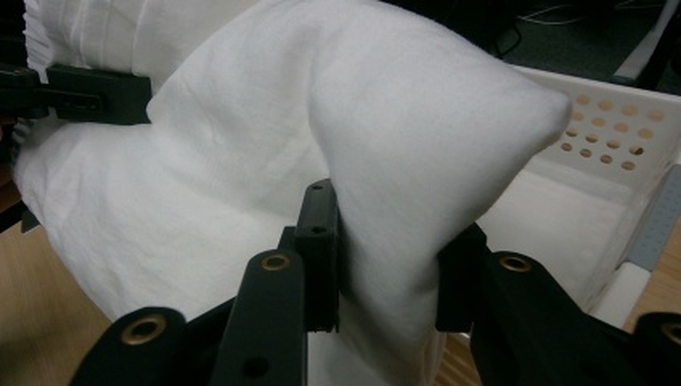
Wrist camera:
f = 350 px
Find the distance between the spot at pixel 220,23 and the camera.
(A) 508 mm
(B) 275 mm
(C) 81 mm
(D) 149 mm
D
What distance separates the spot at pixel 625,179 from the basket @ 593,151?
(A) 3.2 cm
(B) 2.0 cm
A
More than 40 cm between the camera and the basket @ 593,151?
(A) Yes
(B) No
B
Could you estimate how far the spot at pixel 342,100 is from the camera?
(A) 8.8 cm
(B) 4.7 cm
A
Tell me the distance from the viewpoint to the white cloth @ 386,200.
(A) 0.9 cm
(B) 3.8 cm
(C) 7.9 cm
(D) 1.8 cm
C
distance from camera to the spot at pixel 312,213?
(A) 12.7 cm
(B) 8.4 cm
B
